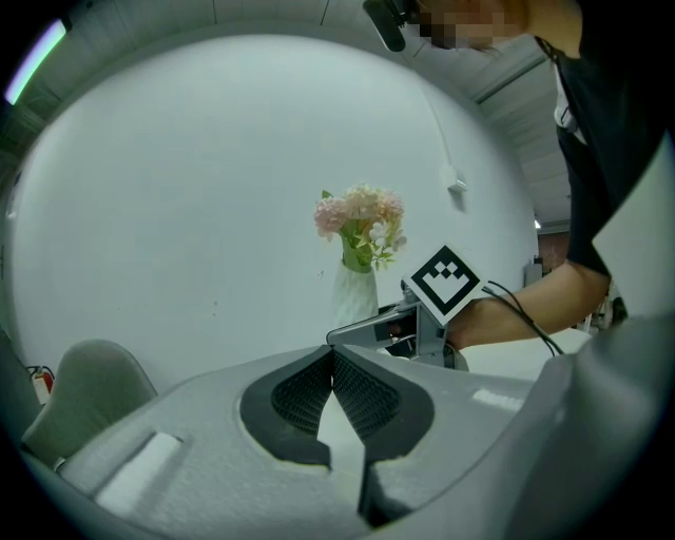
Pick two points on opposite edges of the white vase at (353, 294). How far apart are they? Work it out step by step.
Real size ≈ 6.0 cm
Opposite edges: (332, 294), (377, 294)
Size in pixels = 377 - 332 = 45 px
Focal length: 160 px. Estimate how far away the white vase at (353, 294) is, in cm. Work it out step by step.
Distance = focal length * real size / size in pixels = 160 * 6.0 / 45 = 21.3 cm
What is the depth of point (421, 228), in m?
0.456
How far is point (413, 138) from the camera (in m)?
0.467
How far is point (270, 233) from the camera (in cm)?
33.7
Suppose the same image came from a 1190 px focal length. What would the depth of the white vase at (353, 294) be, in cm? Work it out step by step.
Distance = focal length * real size / size in pixels = 1190 * 6.0 / 45 = 158.7 cm
